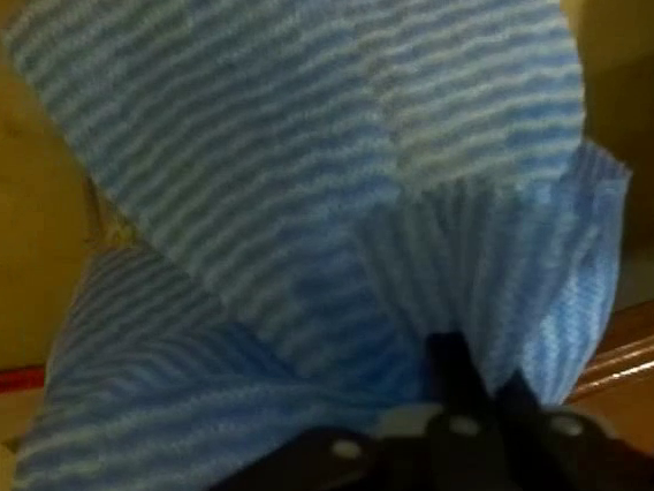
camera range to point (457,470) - 11 cm.
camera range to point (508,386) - 14 cm.
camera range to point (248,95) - 17 cm.
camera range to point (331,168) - 17 cm.
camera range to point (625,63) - 50 cm.
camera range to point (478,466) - 11 cm.
